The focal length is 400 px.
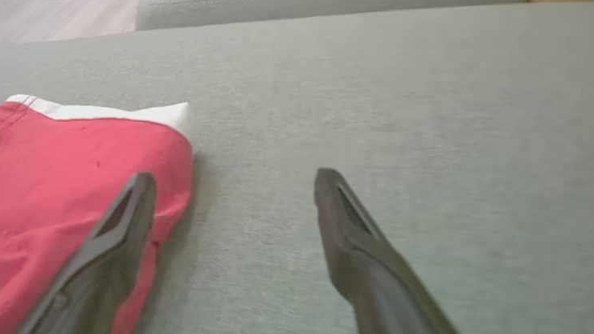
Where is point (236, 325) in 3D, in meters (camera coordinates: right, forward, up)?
(-0.028, 0.182, -0.073)

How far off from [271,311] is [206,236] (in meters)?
0.05

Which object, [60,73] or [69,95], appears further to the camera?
[60,73]

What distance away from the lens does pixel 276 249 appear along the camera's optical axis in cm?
20.4

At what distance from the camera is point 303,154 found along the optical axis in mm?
245

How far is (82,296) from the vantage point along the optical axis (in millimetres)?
66

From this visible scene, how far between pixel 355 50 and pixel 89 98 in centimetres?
22.9

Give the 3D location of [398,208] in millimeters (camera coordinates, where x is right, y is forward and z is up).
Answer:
(50, 214, -21)

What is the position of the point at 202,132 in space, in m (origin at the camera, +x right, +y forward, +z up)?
(-0.066, 0.269, 0.024)

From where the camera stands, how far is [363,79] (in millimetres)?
292

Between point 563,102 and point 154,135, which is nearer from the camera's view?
point 154,135

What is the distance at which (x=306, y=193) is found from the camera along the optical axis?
0.739ft

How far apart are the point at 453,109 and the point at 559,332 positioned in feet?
0.44

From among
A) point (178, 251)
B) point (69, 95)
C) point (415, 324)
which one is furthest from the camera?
point (69, 95)

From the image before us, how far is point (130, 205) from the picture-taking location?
0.294ft

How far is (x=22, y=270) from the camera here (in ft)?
0.47

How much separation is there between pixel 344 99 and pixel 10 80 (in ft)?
1.16

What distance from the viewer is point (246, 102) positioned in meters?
0.29

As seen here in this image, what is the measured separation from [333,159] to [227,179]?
64mm

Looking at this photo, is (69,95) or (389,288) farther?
(69,95)

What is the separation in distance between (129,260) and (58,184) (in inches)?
5.17

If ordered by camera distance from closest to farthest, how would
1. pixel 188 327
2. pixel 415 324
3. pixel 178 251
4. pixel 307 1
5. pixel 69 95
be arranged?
pixel 415 324
pixel 188 327
pixel 178 251
pixel 69 95
pixel 307 1

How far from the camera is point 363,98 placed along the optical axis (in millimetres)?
276
